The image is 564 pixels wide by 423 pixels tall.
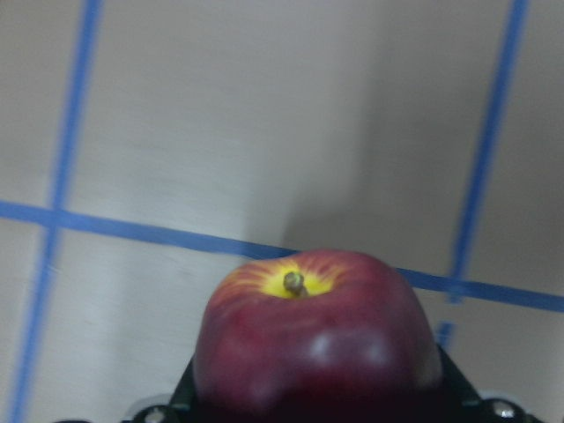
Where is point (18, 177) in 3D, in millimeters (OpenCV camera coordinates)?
(-152, -20, 234)

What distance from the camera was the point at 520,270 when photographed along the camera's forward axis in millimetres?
246

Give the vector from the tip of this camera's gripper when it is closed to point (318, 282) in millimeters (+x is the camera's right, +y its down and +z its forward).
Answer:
(1, -30, 3)

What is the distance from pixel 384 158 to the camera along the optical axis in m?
0.240

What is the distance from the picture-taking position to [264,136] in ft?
0.777

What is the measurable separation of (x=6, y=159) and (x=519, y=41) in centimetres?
30.4

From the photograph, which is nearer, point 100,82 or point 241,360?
point 241,360

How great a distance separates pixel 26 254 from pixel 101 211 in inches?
1.98

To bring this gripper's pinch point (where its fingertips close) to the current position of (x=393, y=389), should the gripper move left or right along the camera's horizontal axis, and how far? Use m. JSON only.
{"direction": "right", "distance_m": 0.023}

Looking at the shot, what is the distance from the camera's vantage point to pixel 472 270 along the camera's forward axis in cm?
24.5

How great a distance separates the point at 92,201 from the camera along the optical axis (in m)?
0.236

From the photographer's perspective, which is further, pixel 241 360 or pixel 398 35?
pixel 398 35

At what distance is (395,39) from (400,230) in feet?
0.364

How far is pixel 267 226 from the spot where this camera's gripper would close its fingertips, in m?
0.097

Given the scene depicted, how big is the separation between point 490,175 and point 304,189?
4.35 inches

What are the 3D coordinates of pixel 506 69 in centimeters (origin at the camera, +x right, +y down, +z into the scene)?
(13.0, -8.4, 23.8)

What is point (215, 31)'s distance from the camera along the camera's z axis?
0.232m

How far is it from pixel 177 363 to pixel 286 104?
0.546ft

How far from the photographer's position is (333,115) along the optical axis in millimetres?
237

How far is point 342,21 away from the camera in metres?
0.234

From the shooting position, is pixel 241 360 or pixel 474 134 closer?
pixel 241 360

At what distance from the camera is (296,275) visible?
6.51 inches

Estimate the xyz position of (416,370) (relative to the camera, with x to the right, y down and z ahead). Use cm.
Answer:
(4.4, 5.2, 13.6)

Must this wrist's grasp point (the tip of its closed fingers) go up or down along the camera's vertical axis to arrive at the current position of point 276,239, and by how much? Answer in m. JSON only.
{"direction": "up", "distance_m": 0.042}

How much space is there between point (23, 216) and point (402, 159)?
223 millimetres
